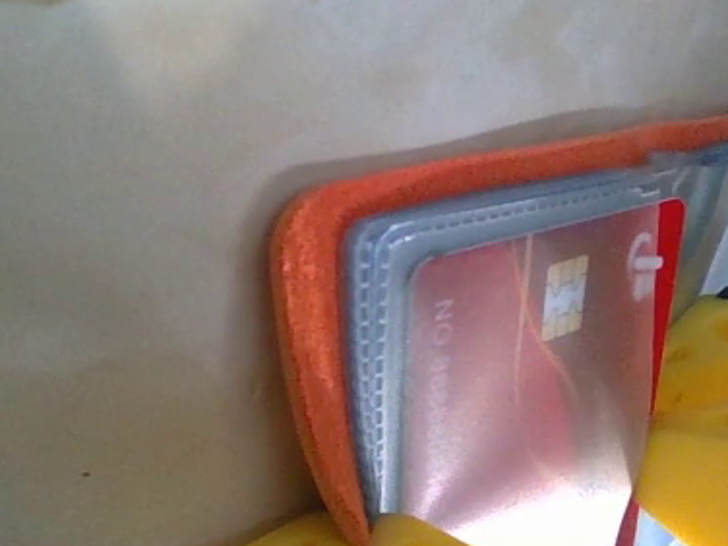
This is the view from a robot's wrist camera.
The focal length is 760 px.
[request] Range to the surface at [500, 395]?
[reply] Approx. 97 mm.
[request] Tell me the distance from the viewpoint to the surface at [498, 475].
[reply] Approx. 101 mm.
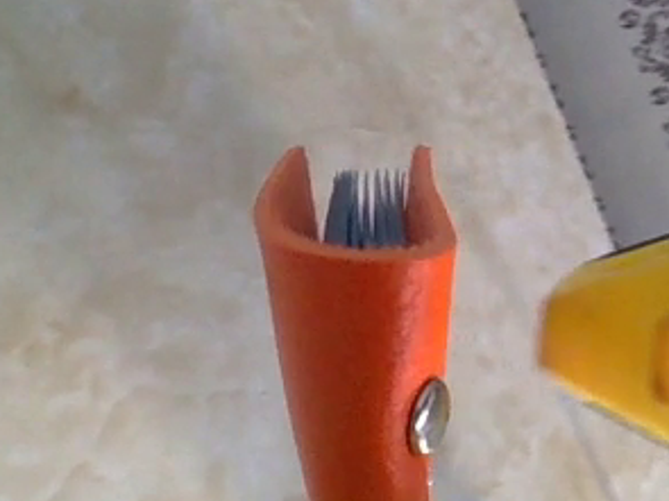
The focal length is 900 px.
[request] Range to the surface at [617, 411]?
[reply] Approx. 185 mm.
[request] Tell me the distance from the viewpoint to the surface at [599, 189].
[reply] Approx. 684 mm.
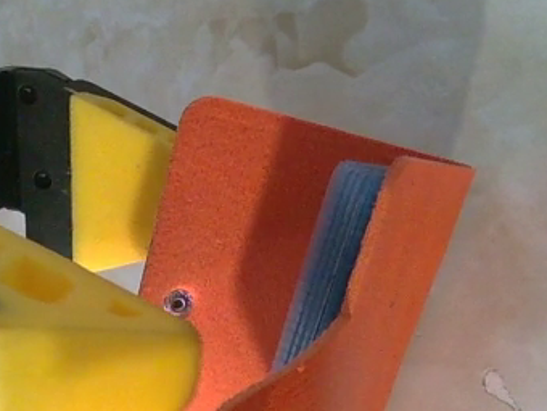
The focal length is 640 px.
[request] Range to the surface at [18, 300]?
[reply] Approx. 83 mm.
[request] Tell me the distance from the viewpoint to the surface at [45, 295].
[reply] Approx. 92 mm.
